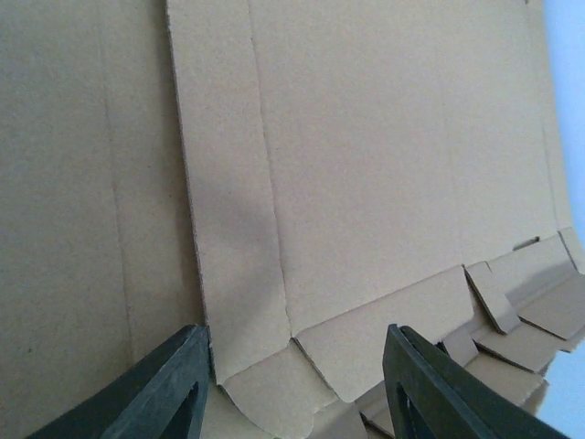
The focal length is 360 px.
<question>Need to align with the paper box seen at (384, 165): what's my horizontal and vertical correction, in cm? Roughly is fine.</question>
<answer>right by 5 cm, up by 2 cm</answer>
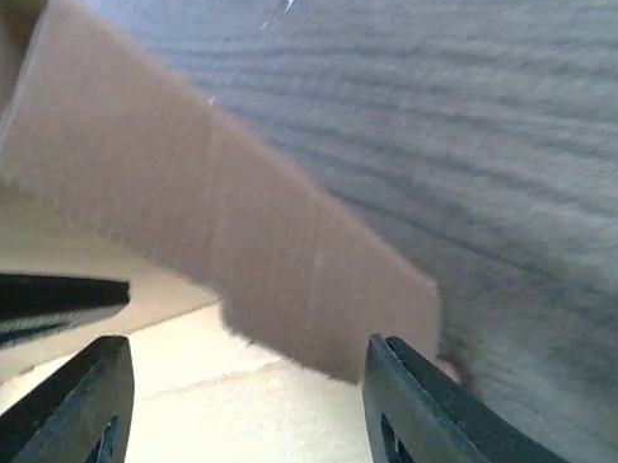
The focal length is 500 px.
<question>Need to align with the paper box seen at (193, 188): what's my horizontal and vertical correction, in cm? Roughly is fine.</question>
<answer>left by 1 cm, up by 4 cm</answer>
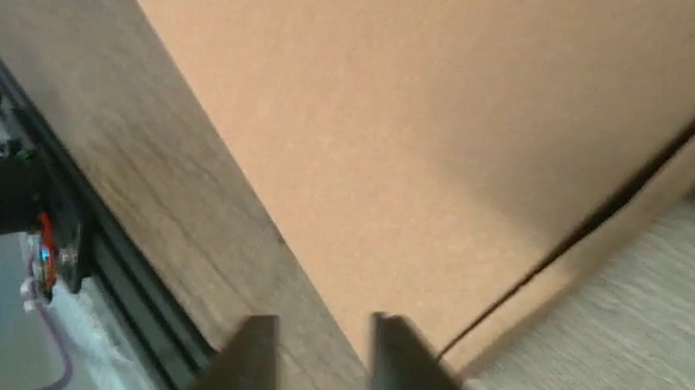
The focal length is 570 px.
<question>Need to align with the box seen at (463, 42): what's my horizontal and vertical correction, in cm? Roughly is fine.</question>
<answer>right by 3 cm, up by 4 cm</answer>
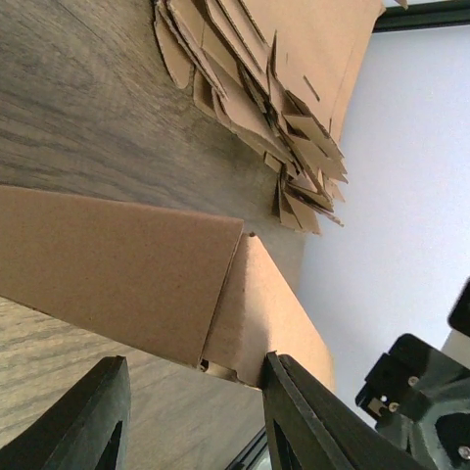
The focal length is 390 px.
<question>Need to align with the paper box seen at (73, 259): what's my horizontal and vertical correction, in cm? Roughly is fine.</question>
<answer>left by 3 cm, up by 3 cm</answer>
